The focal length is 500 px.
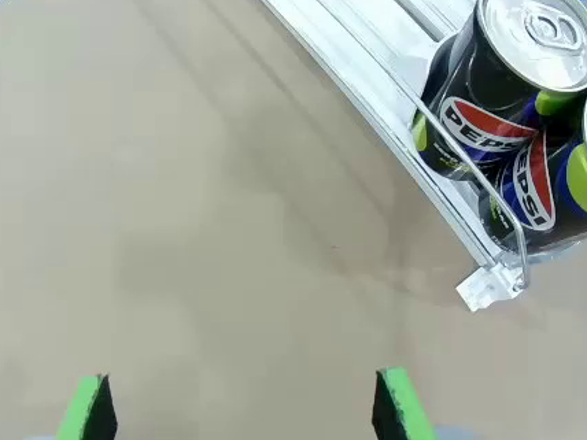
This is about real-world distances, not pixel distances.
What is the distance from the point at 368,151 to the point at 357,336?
4.06 inches

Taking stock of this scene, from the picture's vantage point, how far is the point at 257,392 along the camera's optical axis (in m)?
0.253

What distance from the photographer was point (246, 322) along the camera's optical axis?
0.261 m

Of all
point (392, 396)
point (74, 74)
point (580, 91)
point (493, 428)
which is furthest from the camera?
point (74, 74)

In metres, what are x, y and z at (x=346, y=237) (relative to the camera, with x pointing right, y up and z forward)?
(0.029, -0.010, 0.269)

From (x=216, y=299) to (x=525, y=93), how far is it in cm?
18.5

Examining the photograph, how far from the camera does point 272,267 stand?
266 mm

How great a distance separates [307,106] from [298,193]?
0.053 m

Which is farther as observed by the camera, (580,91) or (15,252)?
(15,252)

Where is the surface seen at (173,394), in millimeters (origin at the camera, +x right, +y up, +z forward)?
(-65, -96, 254)

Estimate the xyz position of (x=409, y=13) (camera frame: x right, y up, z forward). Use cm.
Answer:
(7.6, 13.1, 29.1)

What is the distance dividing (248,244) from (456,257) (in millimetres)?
115

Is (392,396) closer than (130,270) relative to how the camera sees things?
Yes

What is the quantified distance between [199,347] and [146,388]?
3.9 cm

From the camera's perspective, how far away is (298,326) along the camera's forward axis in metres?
0.260

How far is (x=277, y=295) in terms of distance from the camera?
26.3 centimetres

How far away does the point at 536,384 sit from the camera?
0.823ft

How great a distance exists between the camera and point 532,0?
0.514 ft

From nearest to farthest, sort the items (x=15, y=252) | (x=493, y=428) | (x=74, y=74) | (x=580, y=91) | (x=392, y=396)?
(x=392, y=396) → (x=580, y=91) → (x=493, y=428) → (x=15, y=252) → (x=74, y=74)

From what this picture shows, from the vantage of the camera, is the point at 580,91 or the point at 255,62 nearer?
the point at 580,91

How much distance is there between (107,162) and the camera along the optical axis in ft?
0.917

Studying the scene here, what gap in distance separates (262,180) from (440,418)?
0.166 metres

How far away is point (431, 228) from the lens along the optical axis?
0.882 feet
